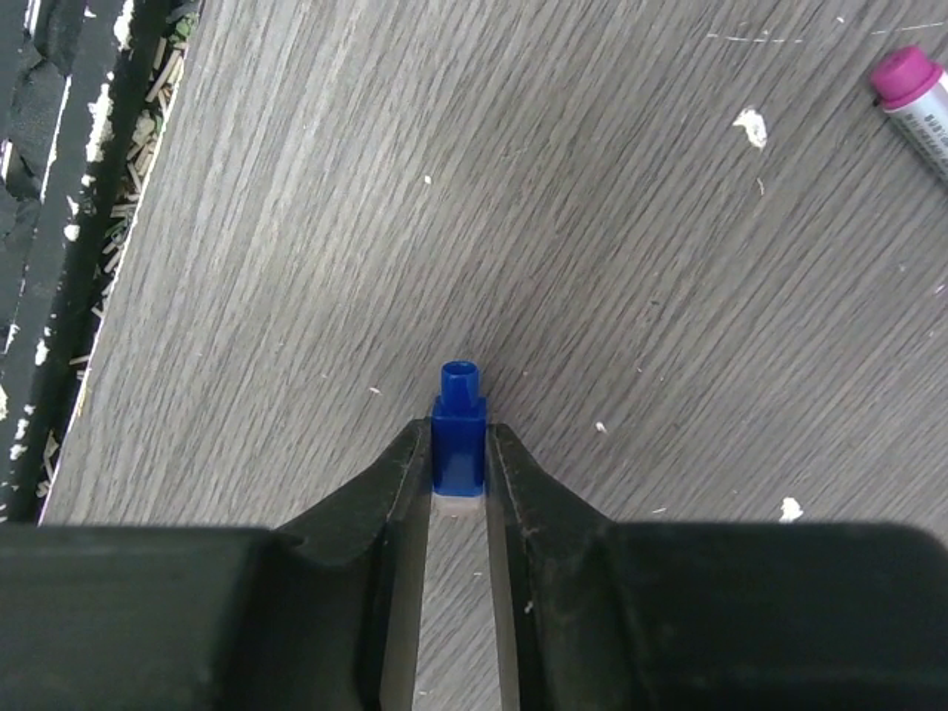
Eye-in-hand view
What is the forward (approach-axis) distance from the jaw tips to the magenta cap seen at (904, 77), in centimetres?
~3.5 centimetres
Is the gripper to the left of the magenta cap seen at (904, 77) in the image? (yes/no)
yes
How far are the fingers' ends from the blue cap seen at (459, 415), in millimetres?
~14 millimetres
